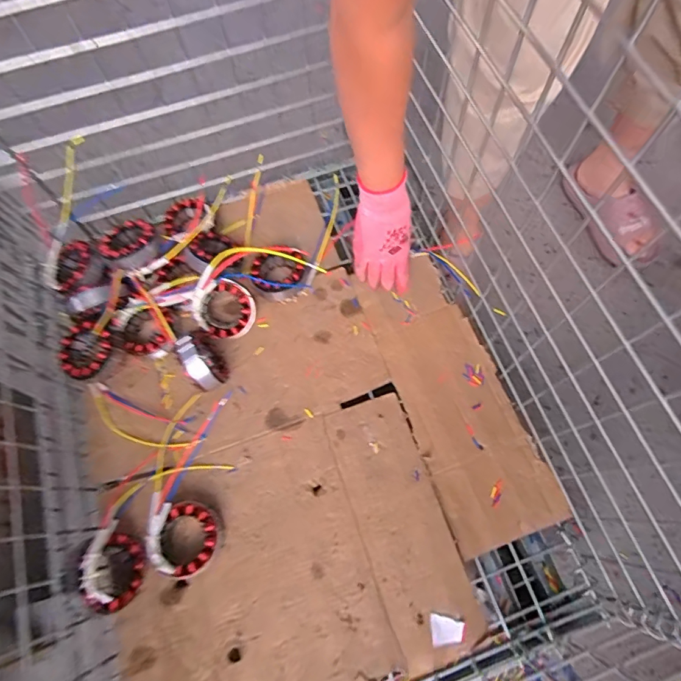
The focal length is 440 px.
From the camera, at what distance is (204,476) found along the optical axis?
1.996ft

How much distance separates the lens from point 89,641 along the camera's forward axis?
0.532 metres

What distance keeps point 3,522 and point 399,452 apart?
46.6 cm

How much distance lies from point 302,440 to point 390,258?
27.7 cm

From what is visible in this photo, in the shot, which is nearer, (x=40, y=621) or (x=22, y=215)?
(x=40, y=621)

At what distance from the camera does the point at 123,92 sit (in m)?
0.543

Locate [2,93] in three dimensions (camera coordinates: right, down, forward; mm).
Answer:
(-382, -279, 498)

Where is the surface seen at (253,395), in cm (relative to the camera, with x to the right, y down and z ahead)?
(-12.8, 8.0, 64.6)

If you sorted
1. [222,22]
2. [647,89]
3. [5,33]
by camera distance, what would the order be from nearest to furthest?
[5,33], [222,22], [647,89]

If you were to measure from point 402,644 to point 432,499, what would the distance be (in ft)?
0.561

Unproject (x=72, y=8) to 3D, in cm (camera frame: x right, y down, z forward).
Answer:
(-27.6, -34.2, 45.4)

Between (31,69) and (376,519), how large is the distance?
67.1 centimetres

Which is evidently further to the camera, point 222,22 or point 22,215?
point 22,215

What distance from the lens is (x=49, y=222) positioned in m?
0.699

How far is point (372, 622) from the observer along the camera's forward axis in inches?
21.36

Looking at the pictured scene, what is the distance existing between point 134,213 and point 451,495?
2.185 feet

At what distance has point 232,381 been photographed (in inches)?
25.57

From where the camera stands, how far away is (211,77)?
56.7 centimetres

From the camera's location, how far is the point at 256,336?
0.676 metres

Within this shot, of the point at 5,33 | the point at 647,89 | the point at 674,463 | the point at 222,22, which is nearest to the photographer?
the point at 674,463

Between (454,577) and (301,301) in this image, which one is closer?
(454,577)

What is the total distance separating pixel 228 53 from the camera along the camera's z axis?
54.9cm

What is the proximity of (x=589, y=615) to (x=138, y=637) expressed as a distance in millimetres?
555
